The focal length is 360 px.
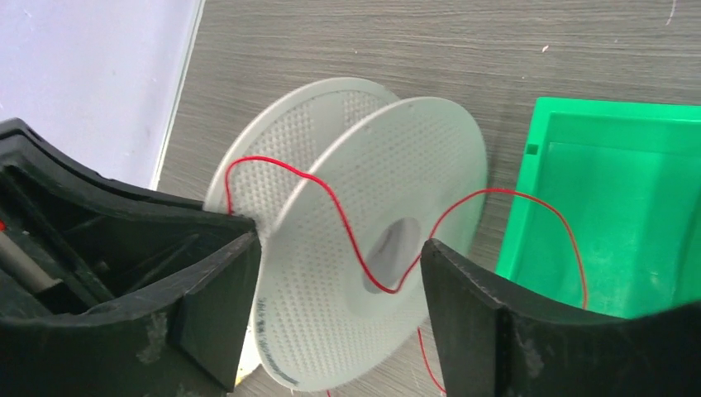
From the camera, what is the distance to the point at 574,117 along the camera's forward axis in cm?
22.6

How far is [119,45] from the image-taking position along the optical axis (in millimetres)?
516

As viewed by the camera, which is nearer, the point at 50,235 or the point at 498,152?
the point at 50,235

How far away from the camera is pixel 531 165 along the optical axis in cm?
23.0

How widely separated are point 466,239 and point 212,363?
0.246 metres

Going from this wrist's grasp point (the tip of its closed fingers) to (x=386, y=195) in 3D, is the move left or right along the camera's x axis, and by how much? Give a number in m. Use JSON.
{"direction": "right", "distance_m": 0.024}

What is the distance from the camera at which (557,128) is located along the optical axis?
0.256m

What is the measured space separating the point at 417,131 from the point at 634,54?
0.216 m

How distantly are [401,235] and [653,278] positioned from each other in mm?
194

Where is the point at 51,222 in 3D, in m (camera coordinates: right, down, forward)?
(-0.115, 0.008, 0.139)

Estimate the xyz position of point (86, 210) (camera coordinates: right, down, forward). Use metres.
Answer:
(-0.107, 0.003, 0.145)

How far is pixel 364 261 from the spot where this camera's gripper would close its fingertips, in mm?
53

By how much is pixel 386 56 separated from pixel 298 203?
276 mm

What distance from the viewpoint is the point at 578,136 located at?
10.34 inches

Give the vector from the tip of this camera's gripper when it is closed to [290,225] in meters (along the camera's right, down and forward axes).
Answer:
(-0.021, -0.008, 0.006)

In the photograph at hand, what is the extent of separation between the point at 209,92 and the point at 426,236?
40.3cm

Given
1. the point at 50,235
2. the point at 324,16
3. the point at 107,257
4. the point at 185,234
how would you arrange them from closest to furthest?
the point at 50,235 < the point at 107,257 < the point at 185,234 < the point at 324,16

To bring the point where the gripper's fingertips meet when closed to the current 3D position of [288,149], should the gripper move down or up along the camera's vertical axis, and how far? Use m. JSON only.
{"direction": "up", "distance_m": 0.047}

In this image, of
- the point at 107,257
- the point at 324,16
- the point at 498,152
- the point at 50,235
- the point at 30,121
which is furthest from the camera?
the point at 30,121

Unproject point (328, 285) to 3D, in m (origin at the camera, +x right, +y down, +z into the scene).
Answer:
(-0.009, 0.043, 0.186)

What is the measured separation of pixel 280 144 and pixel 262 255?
0.063 metres

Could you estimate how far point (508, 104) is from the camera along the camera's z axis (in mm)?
313

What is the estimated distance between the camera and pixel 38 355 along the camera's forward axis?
1.86 inches

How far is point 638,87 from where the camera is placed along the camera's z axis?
0.270 m

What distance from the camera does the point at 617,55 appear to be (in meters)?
0.278

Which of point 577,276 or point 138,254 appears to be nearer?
point 138,254

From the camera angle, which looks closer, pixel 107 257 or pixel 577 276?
pixel 107 257
